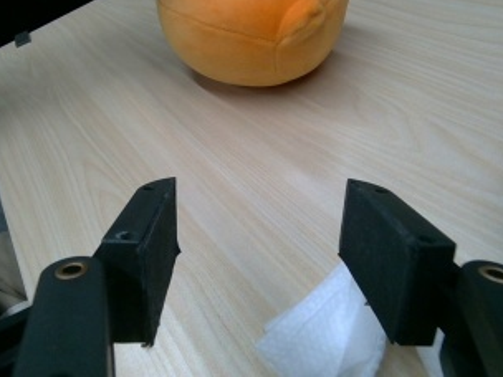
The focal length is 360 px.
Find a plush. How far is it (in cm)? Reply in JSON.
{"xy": [252, 30], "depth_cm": 22.4}
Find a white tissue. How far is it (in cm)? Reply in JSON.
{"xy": [323, 339], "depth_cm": 15.3}
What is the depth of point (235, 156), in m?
0.246
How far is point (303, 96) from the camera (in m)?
0.270
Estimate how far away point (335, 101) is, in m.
0.258
